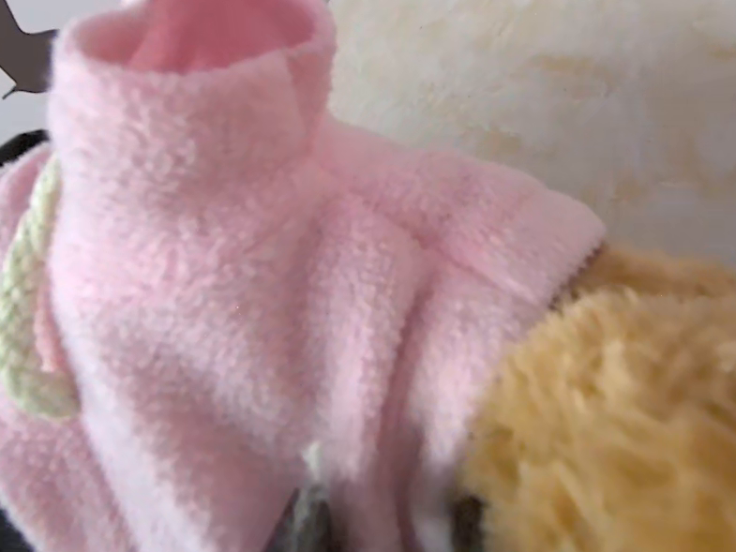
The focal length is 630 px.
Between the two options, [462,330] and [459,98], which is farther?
[459,98]

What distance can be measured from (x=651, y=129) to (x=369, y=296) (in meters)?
0.24

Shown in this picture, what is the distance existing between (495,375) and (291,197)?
37mm

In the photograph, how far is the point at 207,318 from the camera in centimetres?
9.3

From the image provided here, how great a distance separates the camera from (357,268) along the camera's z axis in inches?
3.61

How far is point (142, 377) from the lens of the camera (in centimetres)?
9.7

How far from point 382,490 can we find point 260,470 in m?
0.02

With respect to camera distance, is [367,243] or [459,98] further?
[459,98]

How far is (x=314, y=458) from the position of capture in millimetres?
95

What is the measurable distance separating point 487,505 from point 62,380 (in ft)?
0.23

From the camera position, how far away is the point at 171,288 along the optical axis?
92 millimetres

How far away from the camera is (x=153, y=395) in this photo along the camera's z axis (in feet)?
0.32

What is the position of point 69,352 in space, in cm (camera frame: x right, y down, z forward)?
(-4.6, 1.0, 10.3)

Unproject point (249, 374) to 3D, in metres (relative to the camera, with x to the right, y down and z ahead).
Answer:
(-0.016, 0.012, 0.094)

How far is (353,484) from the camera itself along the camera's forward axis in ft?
0.30

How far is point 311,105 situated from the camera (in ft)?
0.31

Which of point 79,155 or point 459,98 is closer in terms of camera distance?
point 79,155

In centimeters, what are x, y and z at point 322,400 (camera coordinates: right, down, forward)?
(-0.6, 1.5, 9.3)

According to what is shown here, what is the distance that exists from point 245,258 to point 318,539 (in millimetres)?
36

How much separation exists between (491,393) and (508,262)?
18 mm

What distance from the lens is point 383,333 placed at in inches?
3.52
